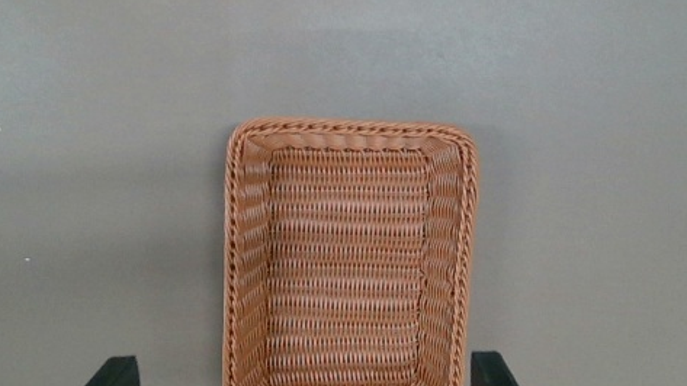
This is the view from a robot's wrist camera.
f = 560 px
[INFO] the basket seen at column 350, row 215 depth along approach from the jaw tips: 43.8 cm
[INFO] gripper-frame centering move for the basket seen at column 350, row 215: Right: 2.3 cm, then down: 5.2 cm
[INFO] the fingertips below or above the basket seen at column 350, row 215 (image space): Below
